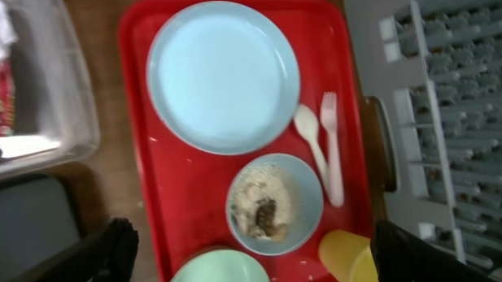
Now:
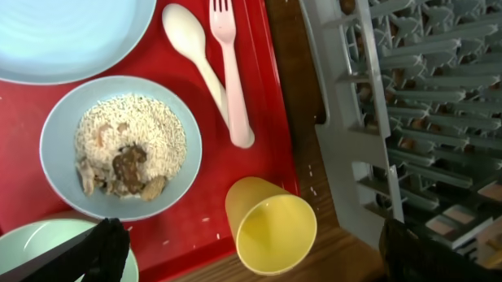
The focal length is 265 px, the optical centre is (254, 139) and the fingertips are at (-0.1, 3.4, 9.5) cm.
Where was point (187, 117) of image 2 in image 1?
[312, 182]
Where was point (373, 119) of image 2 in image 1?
[432, 192]
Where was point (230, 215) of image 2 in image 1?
[323, 259]
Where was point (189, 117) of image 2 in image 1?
[314, 182]
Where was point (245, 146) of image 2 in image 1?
[338, 205]
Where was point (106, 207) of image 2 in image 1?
[252, 244]
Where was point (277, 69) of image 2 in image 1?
[363, 151]
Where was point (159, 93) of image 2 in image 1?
[289, 164]
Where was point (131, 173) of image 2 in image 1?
[270, 220]
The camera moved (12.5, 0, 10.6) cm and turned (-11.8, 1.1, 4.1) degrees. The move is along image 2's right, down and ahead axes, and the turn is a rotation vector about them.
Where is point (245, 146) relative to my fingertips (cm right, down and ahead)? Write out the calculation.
Match in image 1: (338, 205)
Lens distortion: small
Corrected for the turn = (338, 205) rotated by (11.8, -1.1, -4.1) degrees = (333, 143)
Parallax in x = 333 − 245 = 88 px
Pixels from centre = 333 − 254 = 79 px
Depth = (focal length × move right − pixels from centre × move ahead) / parallax = (265 × 12.5 − 79 × 10.6) / 88 = (3312.5 − 837.4) / 88 = 2475.1 / 88 = 28.1 cm
Right of the camera = (x − centre x) × depth / focal length = (245 − 254) × 28.1 / 265 = -1.0 cm
Down from the camera = (y − centre y) × depth / focal length = (146 − 139) × 28.1 / 265 = 0.7 cm
From the fingertips = (right, down, depth) − fingertips = (-1.0, 0.7, 28.1) − (-0.1, 3.4, 9.5) = (-0.9, -2.7, 18.6) cm
Between the fingers? no
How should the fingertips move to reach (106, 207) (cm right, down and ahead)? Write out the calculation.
Match in image 1: (252, 244)
Lens distortion: small
Corrected for the turn = (252, 244) rotated by (11.8, -1.1, -4.1) degrees = (252, 185)
Parallax in x = 252 − 106 = 146 px
Pixels from centre = 252 − 254 = -2 px
Depth = (focal length × move right − pixels from centre × move ahead) / parallax = (265 × 12.5 − (-2) × 10.6) / 146 = (3312.5 − (-21.2)) / 146 = 3333.7 / 146 = 22.8 cm
Right of the camera ≈ -12.9 cm
Down from the camera ≈ 6.0 cm
From the fingertips = (right, down, depth) − fingertips = (-12.9, 6.0, 22.8) − (-0.1, 3.4, 9.5) = (-12.8, 2.6, 13.3) cm
Between the fingers? no
